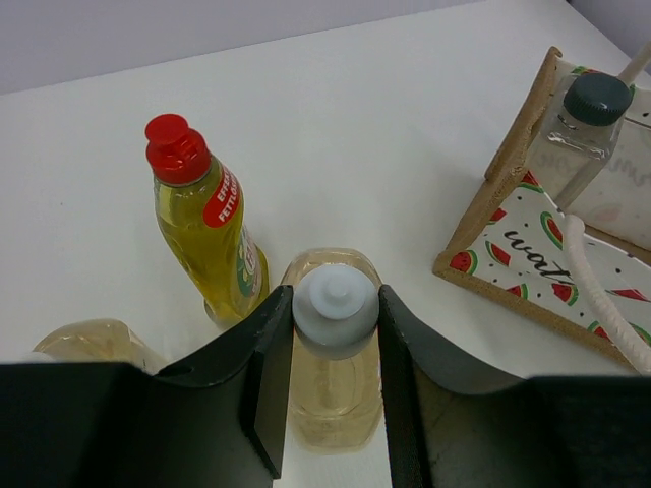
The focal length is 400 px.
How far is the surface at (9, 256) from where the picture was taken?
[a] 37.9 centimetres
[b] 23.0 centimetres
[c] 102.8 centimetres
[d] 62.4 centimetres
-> a
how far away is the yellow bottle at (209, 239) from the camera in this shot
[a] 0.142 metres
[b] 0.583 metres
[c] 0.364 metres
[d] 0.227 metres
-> d
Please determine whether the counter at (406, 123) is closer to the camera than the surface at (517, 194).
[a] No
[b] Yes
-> a
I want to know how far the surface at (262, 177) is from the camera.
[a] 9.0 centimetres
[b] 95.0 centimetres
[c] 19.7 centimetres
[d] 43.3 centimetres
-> d
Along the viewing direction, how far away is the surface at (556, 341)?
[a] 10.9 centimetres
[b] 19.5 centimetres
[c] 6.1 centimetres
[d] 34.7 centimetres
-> d
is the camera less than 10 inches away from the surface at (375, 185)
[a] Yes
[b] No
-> b
